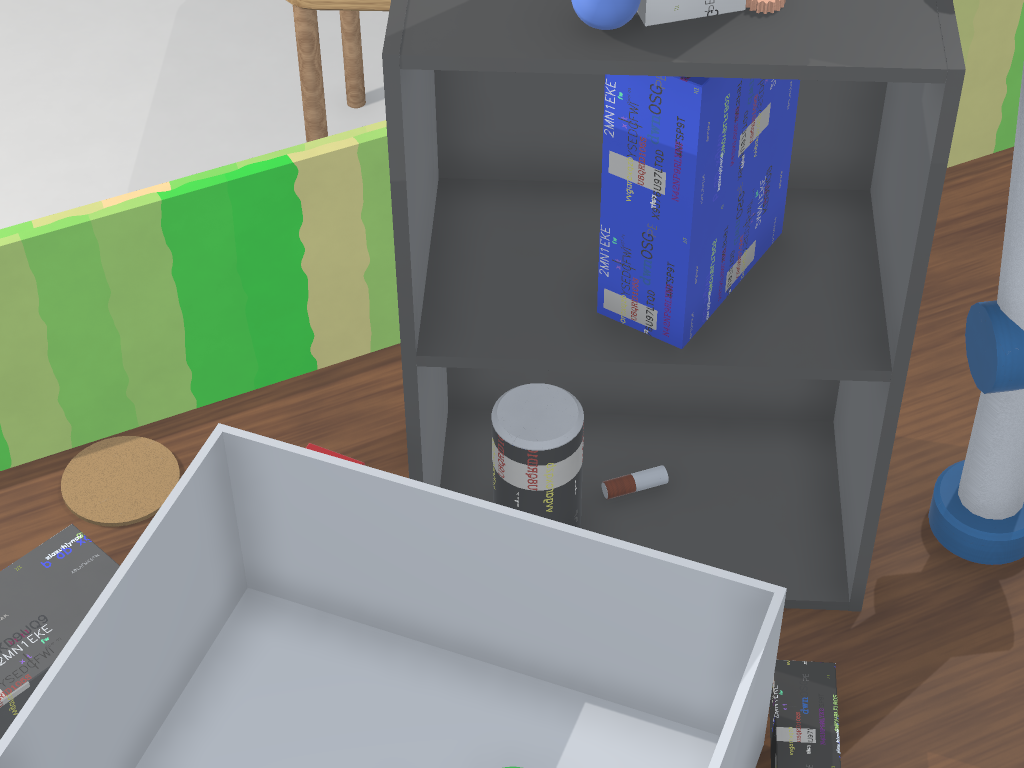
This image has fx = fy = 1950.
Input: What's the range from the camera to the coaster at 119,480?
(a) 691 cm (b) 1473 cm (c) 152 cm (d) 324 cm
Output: c
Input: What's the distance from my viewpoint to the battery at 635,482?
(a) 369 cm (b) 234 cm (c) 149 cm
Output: c
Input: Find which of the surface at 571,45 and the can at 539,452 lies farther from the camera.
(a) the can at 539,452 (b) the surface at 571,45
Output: a
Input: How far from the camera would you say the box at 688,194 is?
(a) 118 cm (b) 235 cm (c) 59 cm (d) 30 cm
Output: a
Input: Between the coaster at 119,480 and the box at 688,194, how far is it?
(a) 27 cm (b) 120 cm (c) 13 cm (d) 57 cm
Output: d
